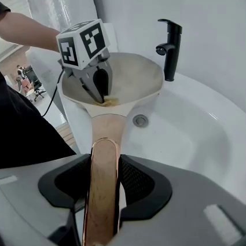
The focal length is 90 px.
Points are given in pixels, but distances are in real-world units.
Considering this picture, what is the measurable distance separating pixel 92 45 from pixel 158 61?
34.7 centimetres

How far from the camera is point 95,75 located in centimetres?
19.6

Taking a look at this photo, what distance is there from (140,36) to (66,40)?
396mm

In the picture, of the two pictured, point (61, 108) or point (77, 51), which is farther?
point (61, 108)

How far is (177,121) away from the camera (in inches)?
7.70

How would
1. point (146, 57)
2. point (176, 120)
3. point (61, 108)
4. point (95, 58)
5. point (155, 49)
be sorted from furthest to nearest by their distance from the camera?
1. point (61, 108)
2. point (146, 57)
3. point (155, 49)
4. point (176, 120)
5. point (95, 58)

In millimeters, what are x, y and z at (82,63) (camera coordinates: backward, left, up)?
(-120, 68, 104)

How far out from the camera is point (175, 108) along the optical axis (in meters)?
0.215

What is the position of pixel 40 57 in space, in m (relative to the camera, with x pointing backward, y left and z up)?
(-0.223, 0.373, 0.301)

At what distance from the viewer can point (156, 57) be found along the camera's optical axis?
1.109 ft

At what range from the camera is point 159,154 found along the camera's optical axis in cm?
16.2

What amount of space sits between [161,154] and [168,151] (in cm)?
1.6

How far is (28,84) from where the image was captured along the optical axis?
1.359m

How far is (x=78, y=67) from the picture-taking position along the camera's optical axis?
125mm

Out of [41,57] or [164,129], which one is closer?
[164,129]

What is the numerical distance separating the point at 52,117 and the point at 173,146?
1.911 m

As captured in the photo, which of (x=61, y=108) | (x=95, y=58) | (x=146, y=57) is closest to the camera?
(x=95, y=58)

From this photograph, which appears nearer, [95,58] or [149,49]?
[95,58]

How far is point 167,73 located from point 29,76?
2998mm

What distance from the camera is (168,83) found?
10.60 inches

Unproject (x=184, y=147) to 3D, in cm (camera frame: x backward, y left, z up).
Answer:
(-16.5, -12.6, -5.1)

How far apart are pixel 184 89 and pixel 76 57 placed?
1.012 feet

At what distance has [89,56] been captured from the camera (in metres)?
0.124
